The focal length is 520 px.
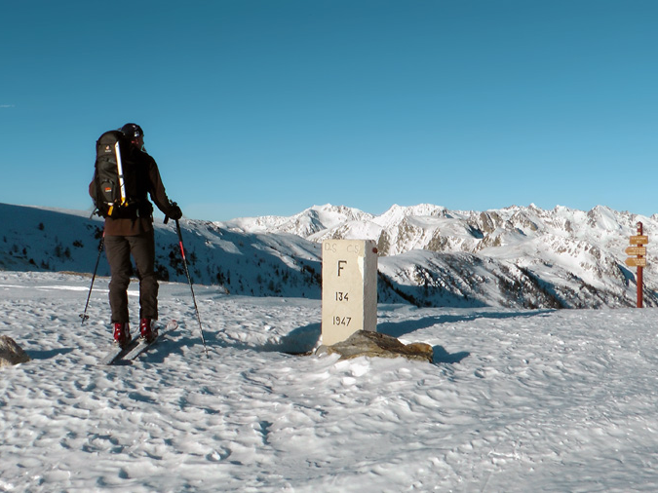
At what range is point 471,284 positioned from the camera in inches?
3029

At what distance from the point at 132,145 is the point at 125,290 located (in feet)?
5.62

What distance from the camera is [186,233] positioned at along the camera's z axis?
125 feet

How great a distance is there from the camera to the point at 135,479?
3.34 meters

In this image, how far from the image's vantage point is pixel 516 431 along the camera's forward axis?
417 cm

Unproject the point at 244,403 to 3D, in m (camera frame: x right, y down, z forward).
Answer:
(-0.77, 1.44, 4.73)

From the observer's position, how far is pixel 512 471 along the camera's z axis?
3.51m

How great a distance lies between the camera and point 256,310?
402 inches

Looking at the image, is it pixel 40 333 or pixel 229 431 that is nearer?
pixel 229 431

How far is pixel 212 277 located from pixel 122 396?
1102 inches

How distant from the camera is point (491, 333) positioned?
27.3 feet

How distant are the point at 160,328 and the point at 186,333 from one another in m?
0.36

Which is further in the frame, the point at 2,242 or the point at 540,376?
the point at 2,242

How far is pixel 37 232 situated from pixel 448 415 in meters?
29.3

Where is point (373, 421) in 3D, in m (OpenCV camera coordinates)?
(0.38, 1.49, 4.38)

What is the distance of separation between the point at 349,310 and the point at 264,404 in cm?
281

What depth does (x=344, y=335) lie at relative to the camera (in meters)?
7.34

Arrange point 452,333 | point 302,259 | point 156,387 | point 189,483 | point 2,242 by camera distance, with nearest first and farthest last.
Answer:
point 189,483 < point 156,387 < point 452,333 < point 2,242 < point 302,259

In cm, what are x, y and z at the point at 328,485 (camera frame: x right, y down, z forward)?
(-1, 152, 327)

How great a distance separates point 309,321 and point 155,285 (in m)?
3.45

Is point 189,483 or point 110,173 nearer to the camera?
point 189,483

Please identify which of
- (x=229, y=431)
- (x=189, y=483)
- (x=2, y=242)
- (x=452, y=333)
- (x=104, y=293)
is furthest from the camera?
(x=2, y=242)

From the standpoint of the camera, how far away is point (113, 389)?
15.9 feet
